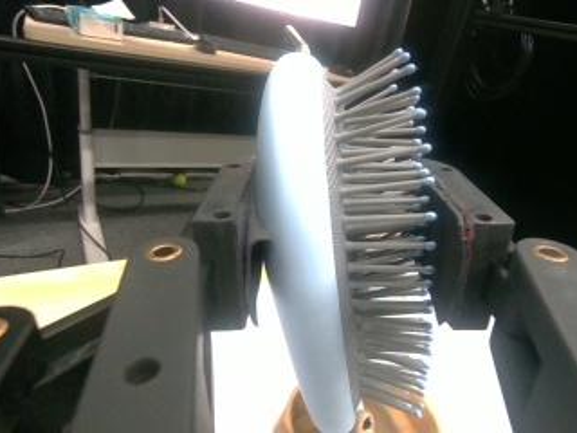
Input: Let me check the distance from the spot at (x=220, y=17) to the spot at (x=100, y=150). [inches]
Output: It's about 26.9 inches.
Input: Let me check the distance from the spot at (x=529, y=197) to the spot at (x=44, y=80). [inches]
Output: It's about 63.7 inches.
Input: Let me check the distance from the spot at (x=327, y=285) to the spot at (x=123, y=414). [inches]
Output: It's about 1.9 inches.
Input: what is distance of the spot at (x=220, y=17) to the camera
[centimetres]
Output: Close to 151.0 centimetres.
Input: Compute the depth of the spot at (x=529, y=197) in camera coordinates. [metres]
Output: Somewhere near 1.200 metres.
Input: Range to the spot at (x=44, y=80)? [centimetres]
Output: The camera is 132.8 centimetres from the spot at (x=44, y=80).
